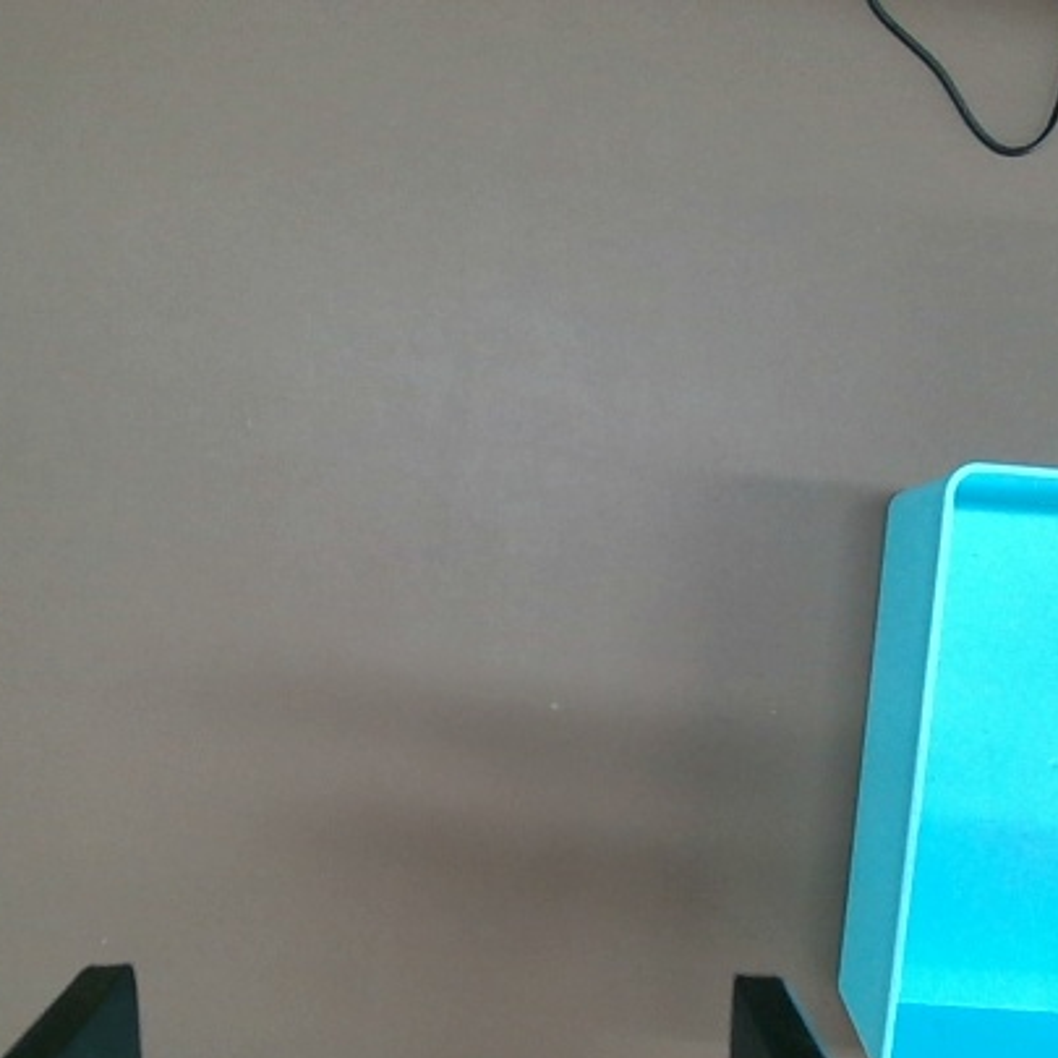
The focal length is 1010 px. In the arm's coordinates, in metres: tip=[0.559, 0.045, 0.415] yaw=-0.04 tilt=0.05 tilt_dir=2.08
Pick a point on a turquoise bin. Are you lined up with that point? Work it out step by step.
Turquoise bin: at (897, 758)
Spot straight below the gripper: (503, 681)
Offset right in the picture ~ 0.202 m
Offset up in the picture ~ -0.036 m
Picture right, in the arm's axes = (cos(yaw), sin(yaw)) = (cos(-0.04), sin(-0.04)) = (0.999, -0.040)
Picture up, in the arm's axes = (-sin(yaw), cos(yaw)) = (0.040, 0.999)
Move = offset right * picture right + offset up * picture up = 0.202 * (0.999, -0.040) + (-0.036) * (0.040, 0.999) = (0.200, -0.044) m
Goal = tip + move = (0.559, 0.045) + (0.200, -0.044) = (0.759, 0.001) m
Distance to move = sqrt(0.200**2 + (-0.044)**2) = 0.205 m
Lined up (within 0.02 m)? 0.205 >= 0.02, so no
